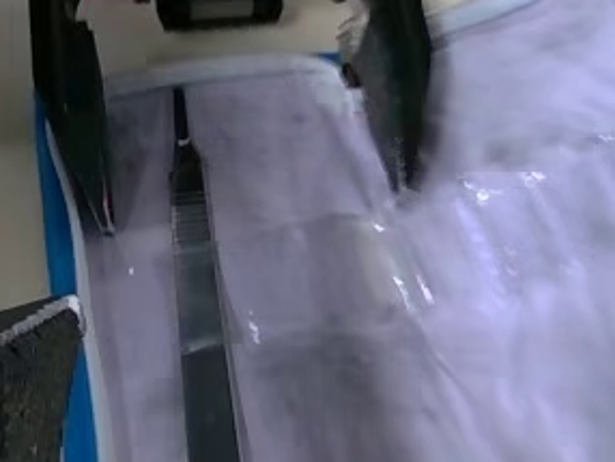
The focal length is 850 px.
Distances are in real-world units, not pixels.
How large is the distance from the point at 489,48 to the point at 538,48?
1.4 cm

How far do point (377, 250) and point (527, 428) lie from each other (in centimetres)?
5.6

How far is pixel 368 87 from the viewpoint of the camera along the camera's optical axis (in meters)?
0.228

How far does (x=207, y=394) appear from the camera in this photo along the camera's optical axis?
0.587 ft

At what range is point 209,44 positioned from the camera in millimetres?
253

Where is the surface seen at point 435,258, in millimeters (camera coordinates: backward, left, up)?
(-205, -31, -7)

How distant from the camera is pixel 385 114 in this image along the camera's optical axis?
0.708 ft

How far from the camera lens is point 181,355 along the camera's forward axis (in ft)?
0.606

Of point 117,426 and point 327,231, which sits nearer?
point 117,426

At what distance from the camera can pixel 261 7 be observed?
250 mm

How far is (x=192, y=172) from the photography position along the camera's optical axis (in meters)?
0.219

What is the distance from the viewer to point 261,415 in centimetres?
17.8

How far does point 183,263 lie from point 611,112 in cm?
12.1

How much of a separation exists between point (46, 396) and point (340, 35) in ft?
0.609

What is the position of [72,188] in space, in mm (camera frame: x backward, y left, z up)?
(-206, 58, 11)

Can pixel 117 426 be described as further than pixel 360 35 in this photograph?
No

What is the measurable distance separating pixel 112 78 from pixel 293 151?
5.6cm

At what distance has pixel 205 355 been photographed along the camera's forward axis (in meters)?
0.185

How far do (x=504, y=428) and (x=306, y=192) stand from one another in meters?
0.078

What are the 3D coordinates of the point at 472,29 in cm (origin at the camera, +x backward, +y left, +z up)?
(-24.7, -4.7, 5.8)
